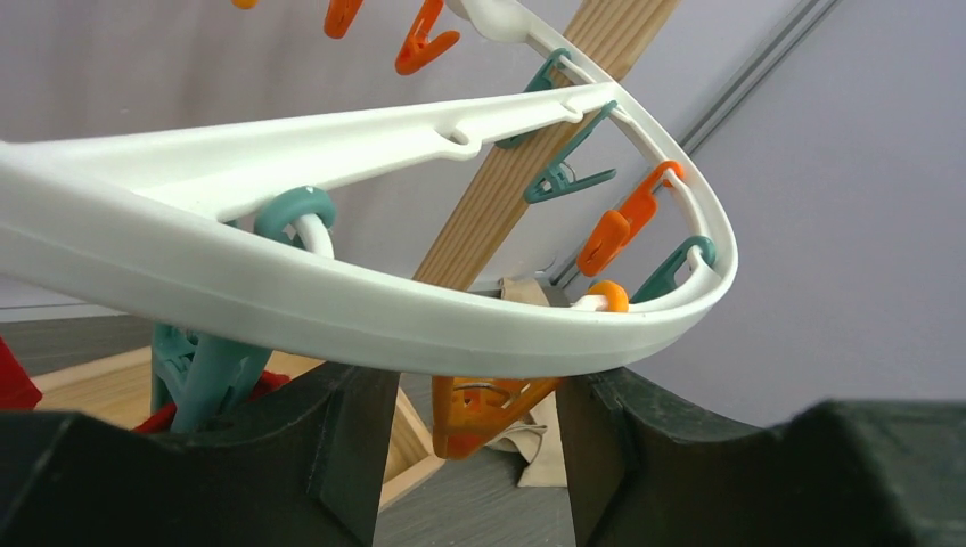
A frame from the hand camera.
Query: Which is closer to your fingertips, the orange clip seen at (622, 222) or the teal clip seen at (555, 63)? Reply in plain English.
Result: That would be the orange clip.
